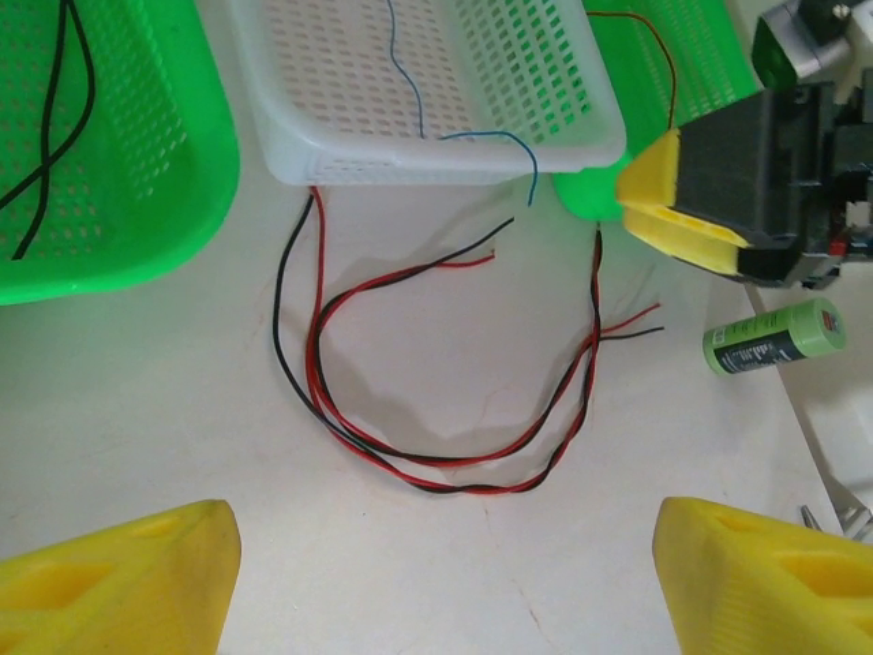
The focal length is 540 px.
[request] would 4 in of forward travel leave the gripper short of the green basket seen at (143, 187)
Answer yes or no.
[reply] Yes.
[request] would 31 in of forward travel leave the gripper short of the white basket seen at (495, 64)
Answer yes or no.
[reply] No.
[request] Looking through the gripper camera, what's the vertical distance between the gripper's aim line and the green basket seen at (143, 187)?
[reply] Roughly 0.7 in up.
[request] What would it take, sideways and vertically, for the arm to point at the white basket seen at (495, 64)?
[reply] Correction is 1.7 in right and 3.0 in up.
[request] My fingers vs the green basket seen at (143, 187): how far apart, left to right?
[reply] About 6.0 in left.
